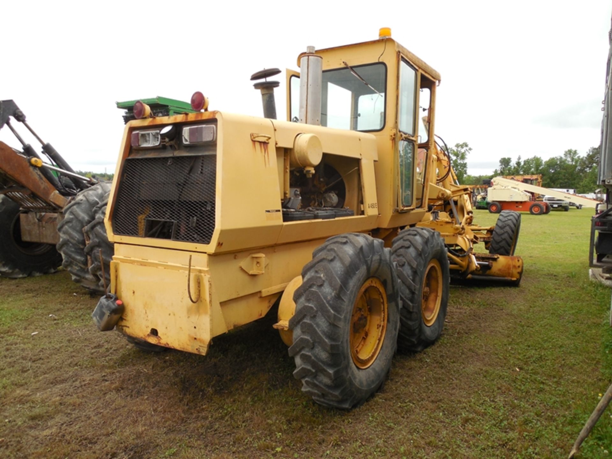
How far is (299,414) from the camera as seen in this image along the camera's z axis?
3154 millimetres

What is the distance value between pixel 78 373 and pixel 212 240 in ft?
6.37

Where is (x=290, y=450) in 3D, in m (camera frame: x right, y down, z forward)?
(-0.09, 1.34, 2.81)

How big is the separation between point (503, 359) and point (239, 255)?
8.65 ft

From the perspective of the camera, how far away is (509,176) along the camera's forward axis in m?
36.4

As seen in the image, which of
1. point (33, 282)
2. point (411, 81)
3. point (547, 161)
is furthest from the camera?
point (547, 161)

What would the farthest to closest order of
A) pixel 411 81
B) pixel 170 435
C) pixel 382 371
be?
pixel 411 81 → pixel 382 371 → pixel 170 435

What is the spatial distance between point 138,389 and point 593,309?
5.25 meters

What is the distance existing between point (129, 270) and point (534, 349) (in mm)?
3722

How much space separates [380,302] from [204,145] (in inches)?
70.7

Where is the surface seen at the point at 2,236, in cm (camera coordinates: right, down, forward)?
(-476, 11, 725)

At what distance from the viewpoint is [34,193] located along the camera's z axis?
272 inches

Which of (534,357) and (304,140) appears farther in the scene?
(534,357)

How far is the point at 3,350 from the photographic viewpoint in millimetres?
4305

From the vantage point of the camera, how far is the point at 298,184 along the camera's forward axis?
4.15 m

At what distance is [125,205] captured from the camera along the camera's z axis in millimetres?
3619

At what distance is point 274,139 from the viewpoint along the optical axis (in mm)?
3396

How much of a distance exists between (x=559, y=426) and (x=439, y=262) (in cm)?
197

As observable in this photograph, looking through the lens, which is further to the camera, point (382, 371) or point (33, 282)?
point (33, 282)

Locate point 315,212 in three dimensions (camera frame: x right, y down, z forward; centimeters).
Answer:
(7, -14, 376)

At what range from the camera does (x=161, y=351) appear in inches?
165

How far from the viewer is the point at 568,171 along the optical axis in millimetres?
68375

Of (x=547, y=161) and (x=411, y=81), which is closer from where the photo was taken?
(x=411, y=81)
